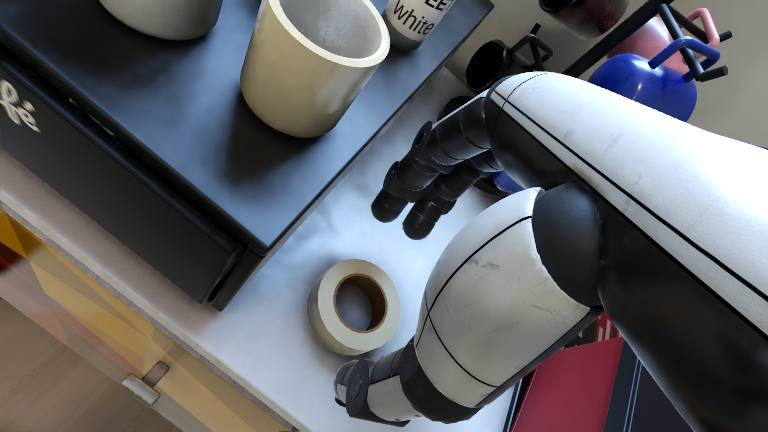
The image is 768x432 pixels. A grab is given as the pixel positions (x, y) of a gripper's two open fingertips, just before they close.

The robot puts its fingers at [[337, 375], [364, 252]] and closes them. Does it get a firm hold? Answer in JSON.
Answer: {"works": true}

